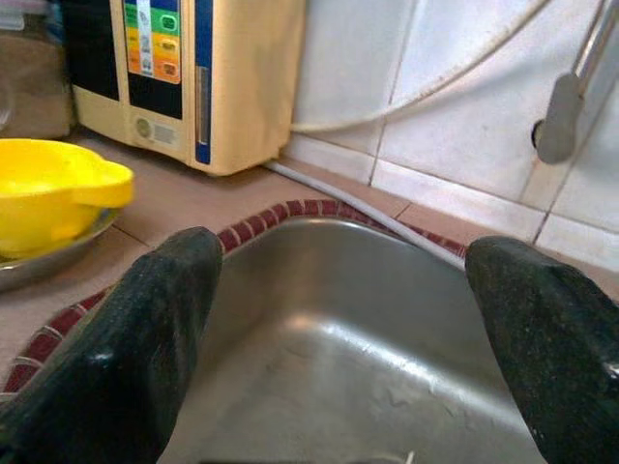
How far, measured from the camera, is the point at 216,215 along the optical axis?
35.0 centimetres

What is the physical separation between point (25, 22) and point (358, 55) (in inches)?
12.97

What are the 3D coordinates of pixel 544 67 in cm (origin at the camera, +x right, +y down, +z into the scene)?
(21.2, -14.4, 34.6)

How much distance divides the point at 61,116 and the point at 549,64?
493mm

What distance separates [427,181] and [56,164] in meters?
0.35

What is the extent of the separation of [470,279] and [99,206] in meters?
0.24

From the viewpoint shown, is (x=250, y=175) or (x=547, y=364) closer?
(x=547, y=364)

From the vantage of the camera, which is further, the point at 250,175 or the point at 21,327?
the point at 250,175

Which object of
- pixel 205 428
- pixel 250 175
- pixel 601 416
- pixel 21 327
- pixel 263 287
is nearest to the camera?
pixel 601 416

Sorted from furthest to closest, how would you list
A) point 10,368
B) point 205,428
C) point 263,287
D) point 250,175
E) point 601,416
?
point 250,175, point 263,287, point 205,428, point 10,368, point 601,416

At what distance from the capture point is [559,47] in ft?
1.10

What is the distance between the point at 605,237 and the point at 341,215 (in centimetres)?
25.3

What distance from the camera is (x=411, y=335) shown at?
0.41 metres

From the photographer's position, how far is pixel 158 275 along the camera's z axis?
2.74 inches

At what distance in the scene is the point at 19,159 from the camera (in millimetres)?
289

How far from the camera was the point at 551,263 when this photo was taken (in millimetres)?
77

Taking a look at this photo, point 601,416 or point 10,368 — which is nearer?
point 601,416

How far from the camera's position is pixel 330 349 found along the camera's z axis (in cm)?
42.8

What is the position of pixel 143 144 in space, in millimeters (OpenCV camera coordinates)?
(-170, -85, 400)

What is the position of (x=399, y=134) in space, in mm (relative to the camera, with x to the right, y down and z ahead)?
(102, -103, 434)

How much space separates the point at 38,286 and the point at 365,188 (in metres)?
0.33

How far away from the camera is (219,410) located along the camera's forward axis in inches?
13.79

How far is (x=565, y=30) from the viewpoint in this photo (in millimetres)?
329
